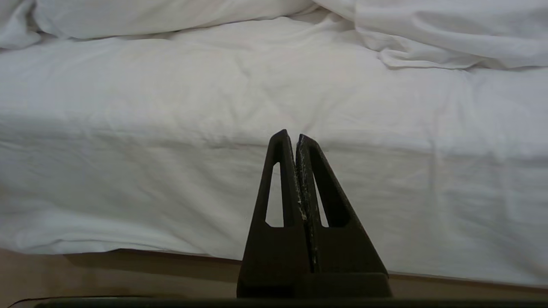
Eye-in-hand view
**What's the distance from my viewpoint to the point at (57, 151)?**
0.38 m

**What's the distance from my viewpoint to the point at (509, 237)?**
0.34 m

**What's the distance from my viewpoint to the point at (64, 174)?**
0.41 m

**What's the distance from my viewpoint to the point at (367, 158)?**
0.32 m

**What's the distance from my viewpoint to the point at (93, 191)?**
0.42 m

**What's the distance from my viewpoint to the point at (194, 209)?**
0.39 m

